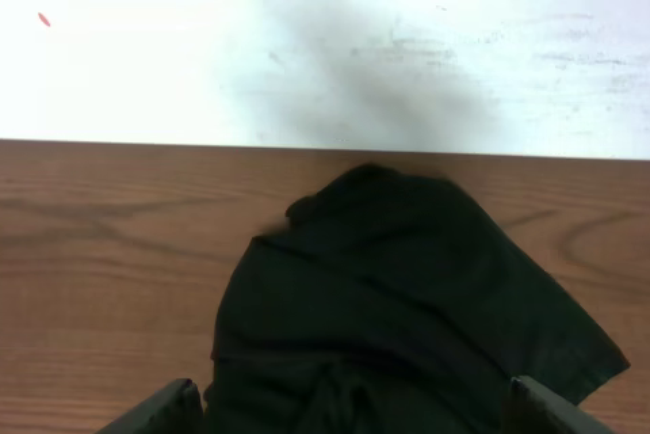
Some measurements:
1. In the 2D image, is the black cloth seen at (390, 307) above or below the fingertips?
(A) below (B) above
B
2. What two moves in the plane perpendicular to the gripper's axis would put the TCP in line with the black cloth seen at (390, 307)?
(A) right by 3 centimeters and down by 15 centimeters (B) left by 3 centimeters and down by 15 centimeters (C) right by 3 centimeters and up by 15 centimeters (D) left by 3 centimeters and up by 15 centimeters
A
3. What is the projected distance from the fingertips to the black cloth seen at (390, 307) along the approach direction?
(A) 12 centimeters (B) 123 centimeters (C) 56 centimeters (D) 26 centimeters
D
